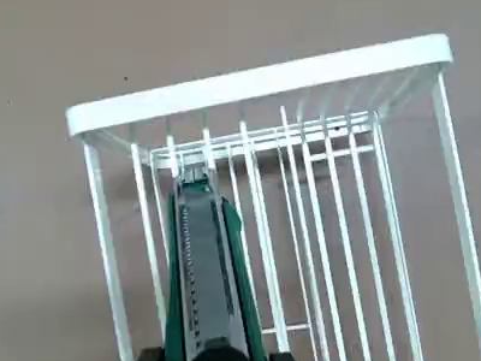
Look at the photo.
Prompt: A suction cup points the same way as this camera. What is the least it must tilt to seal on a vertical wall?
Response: Roughly 84°.

